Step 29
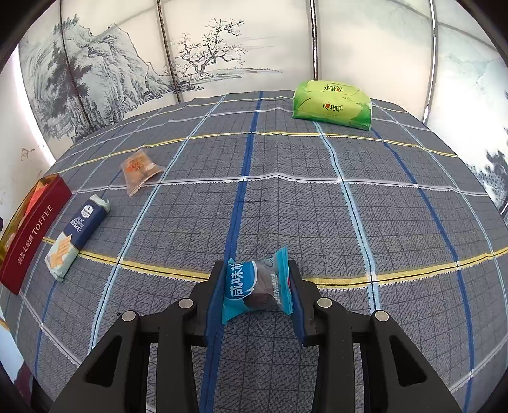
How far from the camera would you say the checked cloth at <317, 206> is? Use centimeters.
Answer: around 16.6 centimeters
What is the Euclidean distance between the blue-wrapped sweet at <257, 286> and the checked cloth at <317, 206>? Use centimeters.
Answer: around 9.7 centimeters
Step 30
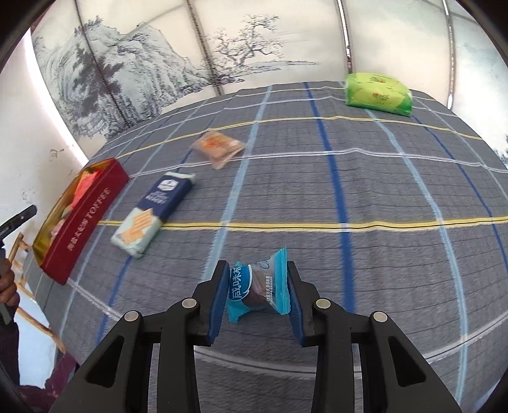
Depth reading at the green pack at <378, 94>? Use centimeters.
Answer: around 25.1 centimeters
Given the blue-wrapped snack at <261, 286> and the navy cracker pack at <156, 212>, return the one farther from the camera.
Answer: the navy cracker pack
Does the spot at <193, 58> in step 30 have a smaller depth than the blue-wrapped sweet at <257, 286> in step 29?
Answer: nope
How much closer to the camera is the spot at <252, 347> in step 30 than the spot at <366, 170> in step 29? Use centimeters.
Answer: 8.9 centimeters
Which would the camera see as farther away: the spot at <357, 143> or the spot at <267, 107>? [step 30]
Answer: the spot at <267, 107>
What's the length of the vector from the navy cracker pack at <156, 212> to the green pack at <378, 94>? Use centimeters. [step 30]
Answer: around 39.8 centimeters
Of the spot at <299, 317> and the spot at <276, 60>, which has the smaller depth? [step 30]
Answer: the spot at <299, 317>
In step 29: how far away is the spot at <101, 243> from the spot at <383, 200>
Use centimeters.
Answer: around 29.9 centimeters
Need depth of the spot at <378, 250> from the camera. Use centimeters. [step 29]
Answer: around 13.0 centimeters
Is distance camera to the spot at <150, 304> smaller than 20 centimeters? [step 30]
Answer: yep
